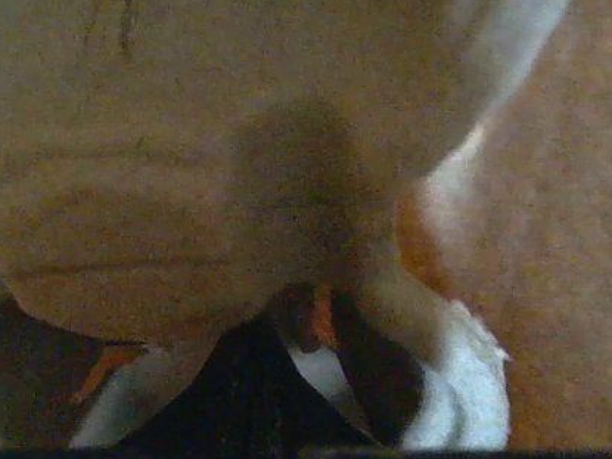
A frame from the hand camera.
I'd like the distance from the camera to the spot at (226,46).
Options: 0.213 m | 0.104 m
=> 0.104 m
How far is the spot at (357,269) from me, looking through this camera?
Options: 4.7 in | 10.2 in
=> 4.7 in
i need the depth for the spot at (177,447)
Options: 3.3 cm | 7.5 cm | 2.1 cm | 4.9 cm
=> 7.5 cm
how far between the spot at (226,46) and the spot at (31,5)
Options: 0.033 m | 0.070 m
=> 0.033 m
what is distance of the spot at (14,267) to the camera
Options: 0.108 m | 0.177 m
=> 0.108 m
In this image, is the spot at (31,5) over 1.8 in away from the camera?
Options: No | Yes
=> Yes
